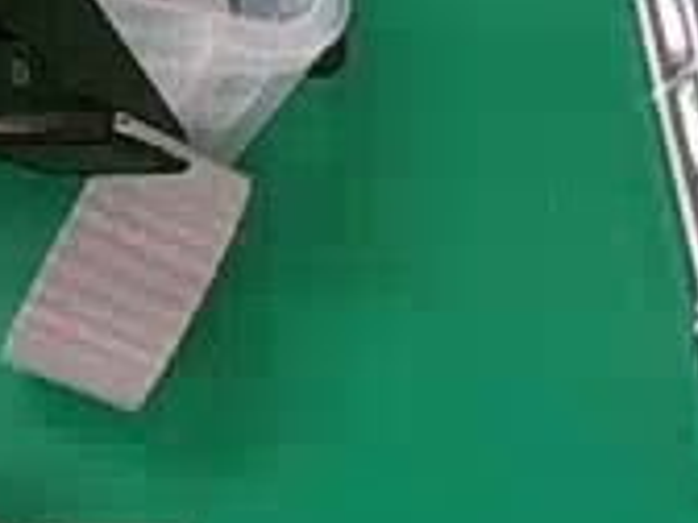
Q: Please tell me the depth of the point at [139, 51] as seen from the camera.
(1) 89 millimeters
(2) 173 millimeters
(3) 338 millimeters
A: (3) 338 millimeters
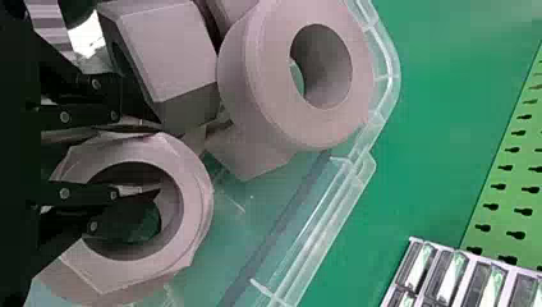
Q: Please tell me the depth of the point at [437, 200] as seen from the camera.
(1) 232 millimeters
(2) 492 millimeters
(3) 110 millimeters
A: (2) 492 millimeters
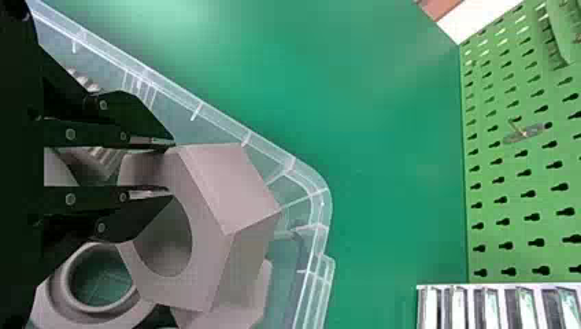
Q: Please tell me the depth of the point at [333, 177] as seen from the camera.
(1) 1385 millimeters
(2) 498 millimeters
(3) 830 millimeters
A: (2) 498 millimeters
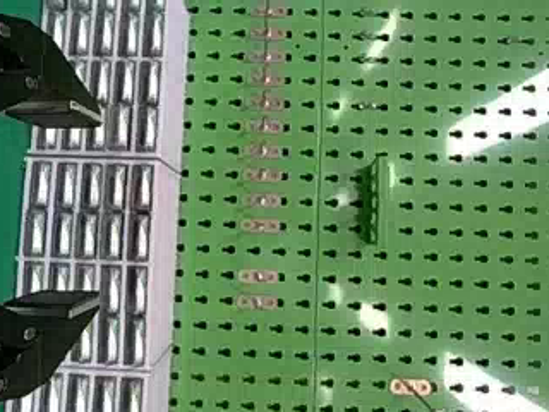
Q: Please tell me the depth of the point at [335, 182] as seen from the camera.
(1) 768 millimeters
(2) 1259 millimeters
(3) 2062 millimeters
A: (1) 768 millimeters
